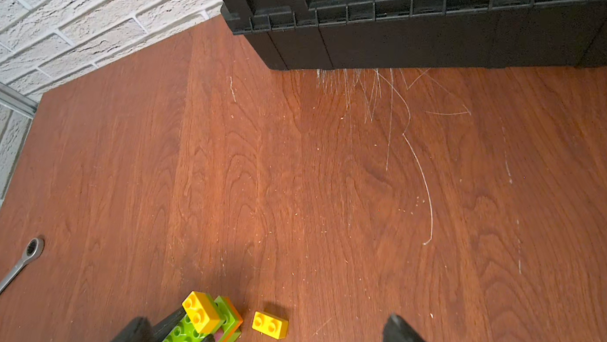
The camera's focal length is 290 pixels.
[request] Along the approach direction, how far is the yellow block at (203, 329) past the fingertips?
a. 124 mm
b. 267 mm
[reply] a.
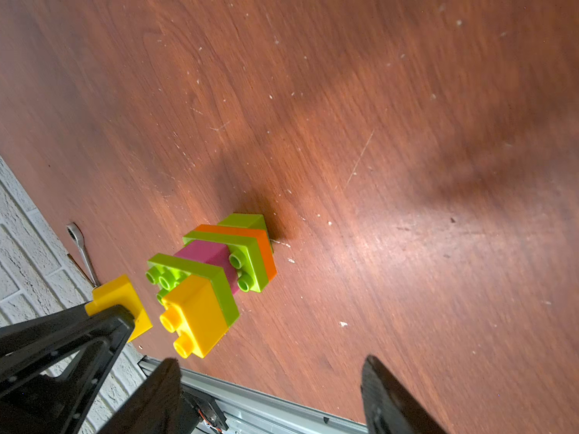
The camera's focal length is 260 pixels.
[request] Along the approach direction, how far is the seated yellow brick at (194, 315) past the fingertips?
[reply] 29 mm.
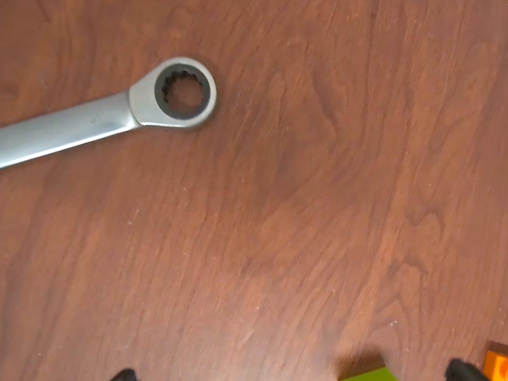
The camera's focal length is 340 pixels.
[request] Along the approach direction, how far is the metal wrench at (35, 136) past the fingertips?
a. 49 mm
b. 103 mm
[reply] b.
